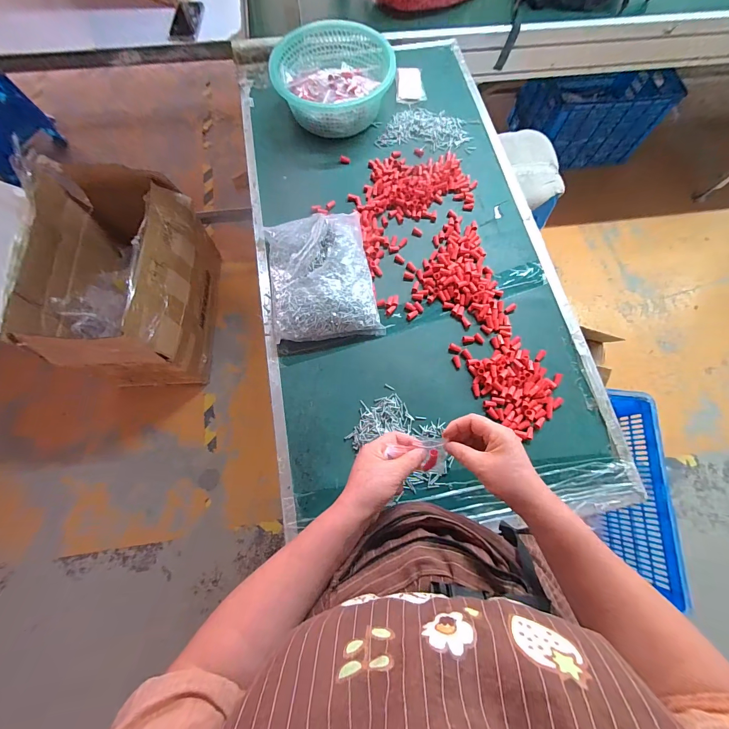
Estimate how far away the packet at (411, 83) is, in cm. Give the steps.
Edge pixels: (411, 67), (411, 103)
Real size ≈ 9.0 cm
Apparent size = 103 − 67 = 36 px
Focal length ≈ 330 px
Distance = focal length × real size ÷ apparent size = 330 × 9.0 ÷ 36 = 82.5 cm
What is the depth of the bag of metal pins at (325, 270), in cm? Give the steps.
Edge pixels: (320, 213), (320, 341)
Real size ≈ 24.6 cm
Apparent size = 341 − 213 = 128 px
Distance = focal length × real size ÷ apparent size = 330 × 24.6 ÷ 128 = 63.4 cm
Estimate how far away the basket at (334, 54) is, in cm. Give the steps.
Edge pixels: (268, 71), (396, 71)
Real size ≈ 30.7 cm
Apparent size = 396 − 268 = 128 px
Distance = focal length × real size ÷ apparent size = 330 × 30.7 ÷ 128 = 79.1 cm
